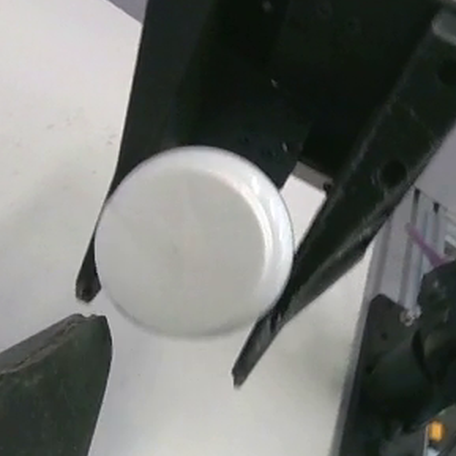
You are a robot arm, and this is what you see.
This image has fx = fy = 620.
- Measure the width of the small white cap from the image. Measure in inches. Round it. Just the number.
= 2
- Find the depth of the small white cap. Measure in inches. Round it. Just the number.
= 5
